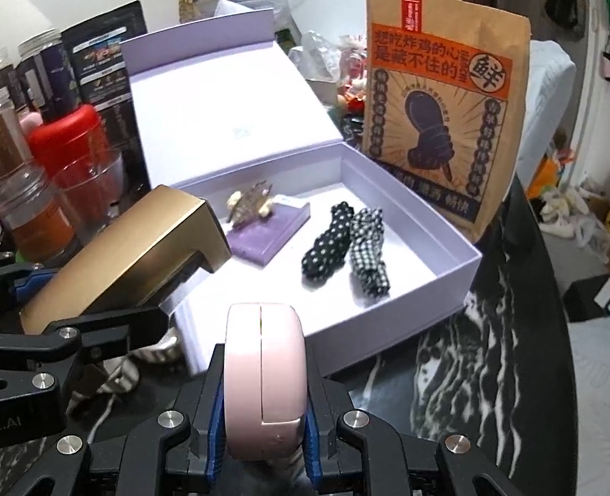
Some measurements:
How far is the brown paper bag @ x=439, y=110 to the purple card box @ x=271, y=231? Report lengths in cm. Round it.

Approximately 20 centimeters

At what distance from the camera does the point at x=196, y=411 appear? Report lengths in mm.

Approximately 76 millimeters

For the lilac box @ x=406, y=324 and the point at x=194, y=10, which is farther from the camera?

The point at x=194, y=10

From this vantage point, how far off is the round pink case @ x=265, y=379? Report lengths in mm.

Approximately 77 millimeters

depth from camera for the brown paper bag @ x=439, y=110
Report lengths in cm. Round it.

Approximately 28 centimeters

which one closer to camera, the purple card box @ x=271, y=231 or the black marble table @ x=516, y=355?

The black marble table

